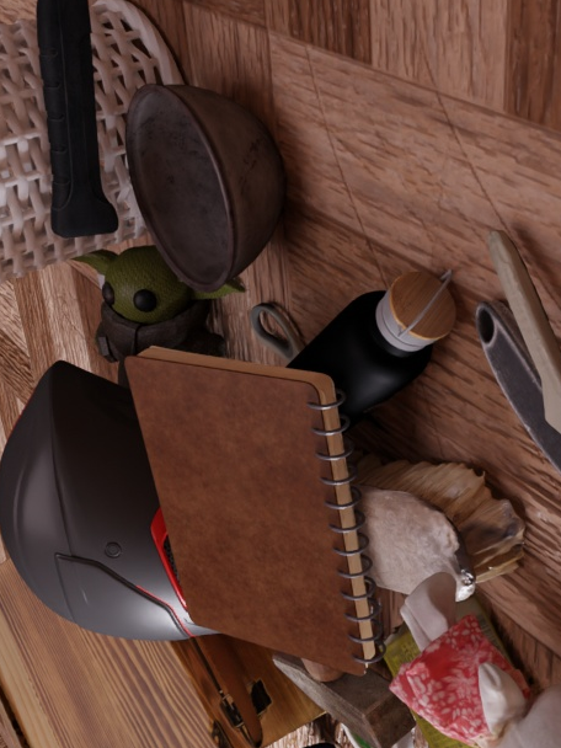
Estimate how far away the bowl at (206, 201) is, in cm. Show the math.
Endpoints: (202, 88), (202, 292)
Physical size ≈ 14.2 cm
Apparent size = 292 - 88 = 204 px
Focal length ≈ 1130 px
Depth = focal length * physical size / apparent size = 1130 * 14.2 / 204 = 78.7 cm
